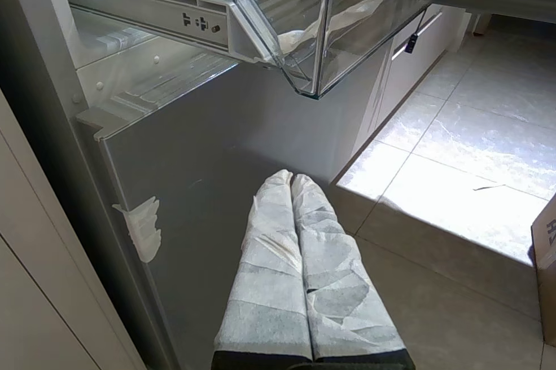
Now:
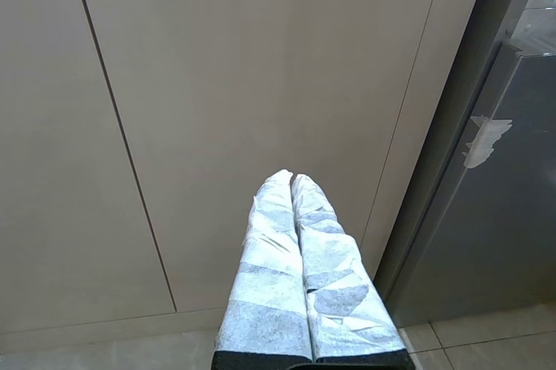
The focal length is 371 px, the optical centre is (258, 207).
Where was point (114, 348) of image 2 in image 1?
out of view
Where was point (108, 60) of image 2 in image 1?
out of view
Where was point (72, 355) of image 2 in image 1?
out of view
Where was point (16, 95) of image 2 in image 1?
out of view
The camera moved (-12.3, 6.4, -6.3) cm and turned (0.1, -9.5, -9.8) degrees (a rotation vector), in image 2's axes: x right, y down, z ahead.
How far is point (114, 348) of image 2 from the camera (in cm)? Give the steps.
Same point in image 1: out of view, so can't triangulate
Depth by eye ~ 99.3 cm
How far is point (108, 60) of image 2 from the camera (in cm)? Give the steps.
Same point in image 1: out of view, so can't triangulate
Depth by eye ~ 47.8 cm
